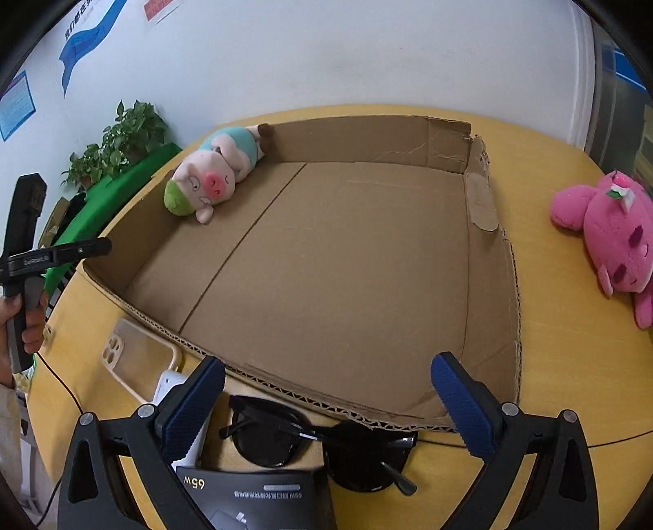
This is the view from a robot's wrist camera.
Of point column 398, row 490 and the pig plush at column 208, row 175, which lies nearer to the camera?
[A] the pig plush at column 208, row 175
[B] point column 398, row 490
B
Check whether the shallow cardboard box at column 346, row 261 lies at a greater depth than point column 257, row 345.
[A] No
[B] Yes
B
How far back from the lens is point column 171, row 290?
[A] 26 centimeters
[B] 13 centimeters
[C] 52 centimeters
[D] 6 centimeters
A
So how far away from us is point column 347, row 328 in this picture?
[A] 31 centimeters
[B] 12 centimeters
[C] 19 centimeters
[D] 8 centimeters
C
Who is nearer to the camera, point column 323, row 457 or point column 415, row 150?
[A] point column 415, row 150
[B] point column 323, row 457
B
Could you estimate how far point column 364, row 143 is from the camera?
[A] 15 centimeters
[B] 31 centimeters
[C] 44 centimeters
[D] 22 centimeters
B
